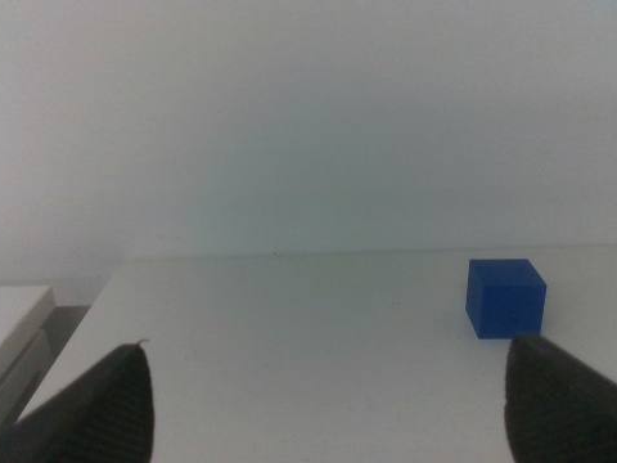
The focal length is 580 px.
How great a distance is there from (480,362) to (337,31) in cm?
33.0

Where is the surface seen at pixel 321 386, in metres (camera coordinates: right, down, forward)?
(0.010, 0.116, 0.436)

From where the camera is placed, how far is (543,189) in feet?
2.051

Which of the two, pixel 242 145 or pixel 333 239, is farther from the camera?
pixel 333 239

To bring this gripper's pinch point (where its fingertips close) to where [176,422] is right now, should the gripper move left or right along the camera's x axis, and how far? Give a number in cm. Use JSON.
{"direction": "left", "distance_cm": 9.5}

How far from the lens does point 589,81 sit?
581 millimetres

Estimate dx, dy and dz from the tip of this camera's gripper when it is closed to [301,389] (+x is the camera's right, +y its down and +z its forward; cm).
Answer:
(-0.9, 8.6, 31.4)

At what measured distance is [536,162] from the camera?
613 millimetres

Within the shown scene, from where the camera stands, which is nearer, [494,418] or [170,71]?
[494,418]

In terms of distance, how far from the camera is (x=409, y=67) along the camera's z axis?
57.4cm

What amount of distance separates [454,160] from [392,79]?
108 millimetres

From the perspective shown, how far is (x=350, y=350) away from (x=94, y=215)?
1.079 feet

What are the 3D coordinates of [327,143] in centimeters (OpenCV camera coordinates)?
(1.9, -9.1, 60.4)

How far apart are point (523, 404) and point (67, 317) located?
61.0 cm

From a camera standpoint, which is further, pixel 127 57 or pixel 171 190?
pixel 171 190

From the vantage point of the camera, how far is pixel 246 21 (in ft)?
1.831

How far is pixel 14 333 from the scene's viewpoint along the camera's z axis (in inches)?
20.80

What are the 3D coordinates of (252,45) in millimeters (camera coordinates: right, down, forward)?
(-54, -180, 567)

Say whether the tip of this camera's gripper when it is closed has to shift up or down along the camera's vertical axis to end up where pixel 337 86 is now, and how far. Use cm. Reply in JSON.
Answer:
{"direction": "up", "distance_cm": 17.6}

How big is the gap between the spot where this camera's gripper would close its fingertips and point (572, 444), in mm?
46

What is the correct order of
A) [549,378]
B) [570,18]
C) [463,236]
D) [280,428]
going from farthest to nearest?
[463,236] → [570,18] → [280,428] → [549,378]

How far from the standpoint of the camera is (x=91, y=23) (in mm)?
559

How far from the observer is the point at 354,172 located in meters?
0.616

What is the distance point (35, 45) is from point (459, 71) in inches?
16.27

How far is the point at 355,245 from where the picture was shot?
648 mm

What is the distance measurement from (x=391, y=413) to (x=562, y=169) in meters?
0.353

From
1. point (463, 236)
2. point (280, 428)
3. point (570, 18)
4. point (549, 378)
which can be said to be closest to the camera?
point (549, 378)
